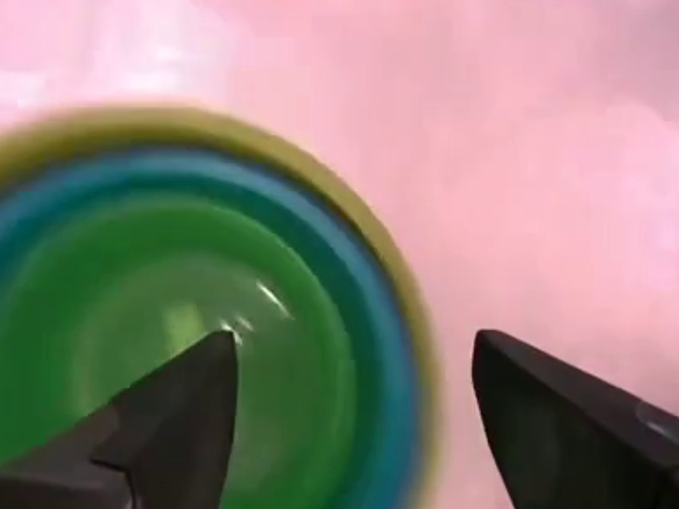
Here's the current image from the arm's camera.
**Question:** Distance from pixel (467, 44) to pixel (9, 18)? Report lengths in centimetres. Format: JSON
**Answer:** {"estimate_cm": 20.6}

**Question:** Roughly how far is pixel (425, 272) from pixel (190, 362) in the actual scene? Report lengths in centimetres. Format: JSON
**Answer:** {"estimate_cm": 17.5}

**Question:** Can you tell how far pixel (467, 44) is from the camera? Report lengths in centimetres. Format: JSON
**Answer:** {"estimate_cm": 27.6}

**Question:** How far off is pixel (425, 272) from whoever took this picture? Report lengths in centimetres. Format: JSON
**Answer:** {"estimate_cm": 25.3}

**Question:** From where this photo was taken, how far away is pixel (190, 362)? Report lengths in centimetres. Format: JSON
**Answer:** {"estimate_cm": 8.9}

**Question:** How far does the camera sit from pixel (9, 18)? Report lengths in centimetres. Format: JSON
**Answer:** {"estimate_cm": 23.4}

**Question:** Calculate the distance from pixel (297, 369) to pixel (225, 434). Report lengths in centimetres. Format: JSON
**Answer:** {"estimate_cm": 9.9}

**Question:** Which one is closer up, pixel (225, 434) or pixel (262, 0)? Format: JSON
**Answer:** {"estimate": "pixel (225, 434)"}

